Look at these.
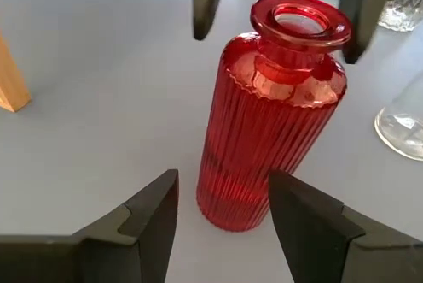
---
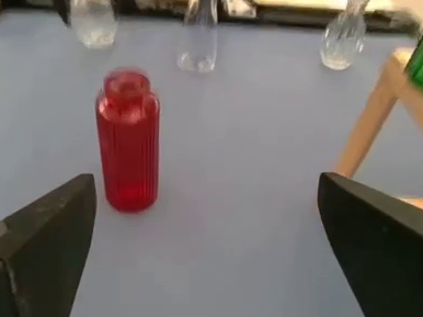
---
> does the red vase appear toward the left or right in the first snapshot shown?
right
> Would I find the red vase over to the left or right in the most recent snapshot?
left
